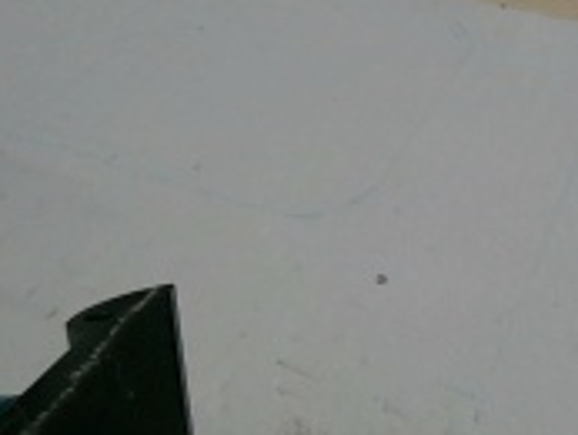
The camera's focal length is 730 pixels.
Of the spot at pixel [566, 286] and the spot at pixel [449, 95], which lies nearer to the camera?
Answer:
spot at pixel [566, 286]
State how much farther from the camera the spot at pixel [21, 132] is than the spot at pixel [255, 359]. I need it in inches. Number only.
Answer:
4.3
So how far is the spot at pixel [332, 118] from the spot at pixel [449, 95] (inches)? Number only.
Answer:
2.2
